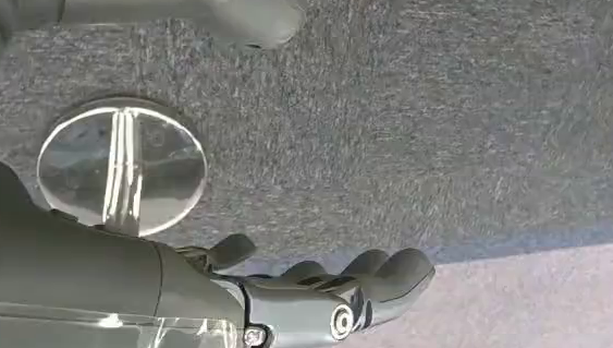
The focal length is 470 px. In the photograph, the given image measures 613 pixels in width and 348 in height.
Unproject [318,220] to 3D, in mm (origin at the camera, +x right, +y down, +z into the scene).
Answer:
(30, 118, 1218)

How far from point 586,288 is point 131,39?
1826 mm

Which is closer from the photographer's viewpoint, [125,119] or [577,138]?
[125,119]

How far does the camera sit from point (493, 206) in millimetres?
1367

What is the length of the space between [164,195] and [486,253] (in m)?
1.02

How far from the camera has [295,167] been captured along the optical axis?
1088 mm

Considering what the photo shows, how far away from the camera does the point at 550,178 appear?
4.433 feet

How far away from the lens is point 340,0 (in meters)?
0.86

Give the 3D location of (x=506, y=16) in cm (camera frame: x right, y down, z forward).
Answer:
(42.6, -33.3, 97.8)

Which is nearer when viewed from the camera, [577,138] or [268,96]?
[268,96]

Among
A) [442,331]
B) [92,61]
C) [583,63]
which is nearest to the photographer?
[92,61]

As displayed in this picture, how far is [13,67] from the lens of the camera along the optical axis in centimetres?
79.5

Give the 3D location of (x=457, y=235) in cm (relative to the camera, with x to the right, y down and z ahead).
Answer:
(44.7, 17.9, 140.4)

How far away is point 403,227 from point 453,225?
0.538 ft

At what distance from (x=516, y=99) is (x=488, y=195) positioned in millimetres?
311

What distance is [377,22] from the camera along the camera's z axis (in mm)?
911

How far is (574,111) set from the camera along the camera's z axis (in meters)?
1.21

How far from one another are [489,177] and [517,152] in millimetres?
99

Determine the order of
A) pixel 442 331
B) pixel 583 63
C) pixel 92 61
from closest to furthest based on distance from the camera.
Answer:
pixel 92 61
pixel 583 63
pixel 442 331

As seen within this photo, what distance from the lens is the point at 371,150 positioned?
1113 millimetres

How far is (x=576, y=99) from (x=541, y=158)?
18.5 cm

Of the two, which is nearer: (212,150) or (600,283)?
(212,150)

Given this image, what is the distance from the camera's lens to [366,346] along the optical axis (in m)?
1.66
